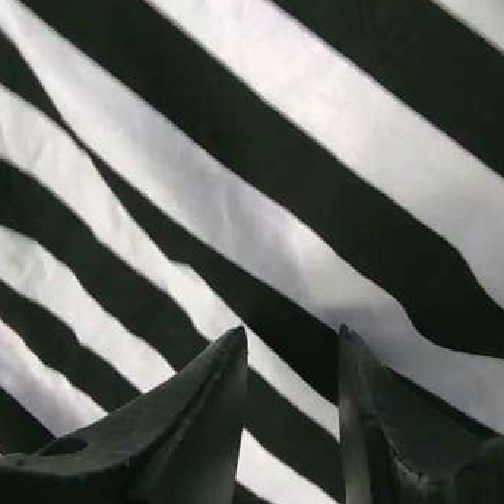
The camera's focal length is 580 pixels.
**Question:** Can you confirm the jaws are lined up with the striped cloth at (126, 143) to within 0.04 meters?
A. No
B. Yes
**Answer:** A

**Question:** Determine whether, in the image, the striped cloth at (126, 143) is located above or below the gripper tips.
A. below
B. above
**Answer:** B

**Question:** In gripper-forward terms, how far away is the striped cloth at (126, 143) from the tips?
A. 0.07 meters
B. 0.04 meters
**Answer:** B

